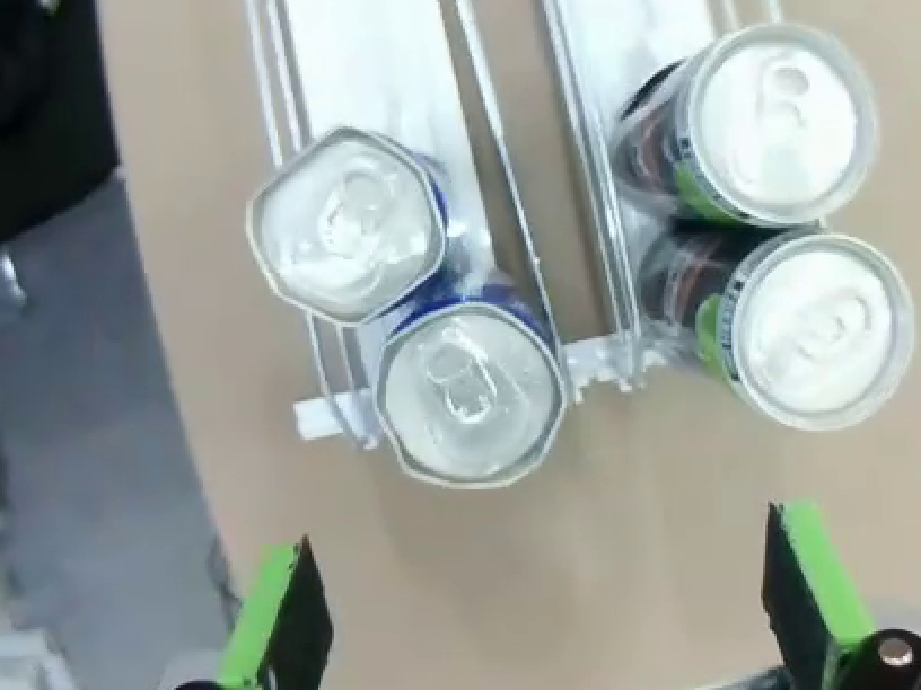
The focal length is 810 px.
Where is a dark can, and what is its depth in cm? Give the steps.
Location: (811, 323)
Opposite edges: (776, 233), (776, 420)
Apparent span = 420 − 233 = 187 px
Physical span ≈ 5.1 cm
Depth = focal length × physical span ÷ apparent span = 810 × 5.1 ÷ 187 = 22.1 cm
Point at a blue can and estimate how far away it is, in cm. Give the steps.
Location: (466, 386)
Opposite edges: (451, 305), (486, 484)
Apparent span = √((486 − 451)² + (484 − 305)²) = 182 px
Physical span ≈ 5.0 cm
Depth = focal length × physical span ÷ apparent span = 810 × 5.0 ÷ 182 = 22.3 cm
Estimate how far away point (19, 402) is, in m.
1.276
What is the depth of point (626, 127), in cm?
30.1
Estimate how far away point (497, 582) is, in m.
0.368
